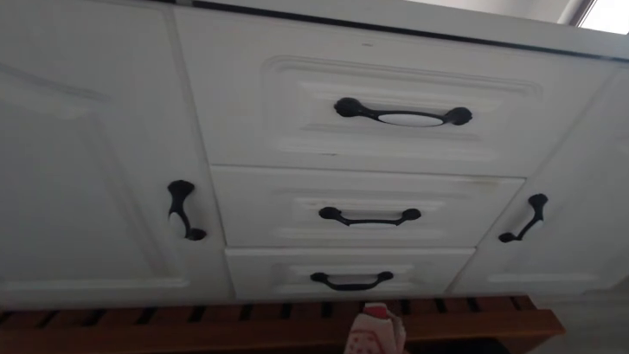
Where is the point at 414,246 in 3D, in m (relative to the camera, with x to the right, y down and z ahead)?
(0.166, 0.148, 0.456)

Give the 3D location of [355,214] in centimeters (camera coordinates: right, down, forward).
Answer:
(6.0, 6.6, 39.0)

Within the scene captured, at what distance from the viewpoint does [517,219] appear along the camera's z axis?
385 millimetres

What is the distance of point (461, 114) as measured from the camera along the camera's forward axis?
0.765ft

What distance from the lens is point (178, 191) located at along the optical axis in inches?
14.28

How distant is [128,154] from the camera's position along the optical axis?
33.0 centimetres

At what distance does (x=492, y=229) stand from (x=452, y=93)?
32.7 centimetres

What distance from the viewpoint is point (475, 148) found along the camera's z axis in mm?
280

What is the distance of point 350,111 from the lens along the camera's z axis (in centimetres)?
23.6

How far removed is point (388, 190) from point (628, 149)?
310 mm

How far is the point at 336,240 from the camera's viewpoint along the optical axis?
0.446 metres

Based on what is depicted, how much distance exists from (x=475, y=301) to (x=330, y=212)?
564mm

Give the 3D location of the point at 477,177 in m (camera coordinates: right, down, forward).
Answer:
(0.213, 0.005, 0.323)

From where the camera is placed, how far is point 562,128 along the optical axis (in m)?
0.245

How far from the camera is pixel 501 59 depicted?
0.613ft

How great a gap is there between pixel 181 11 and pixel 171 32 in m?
0.024
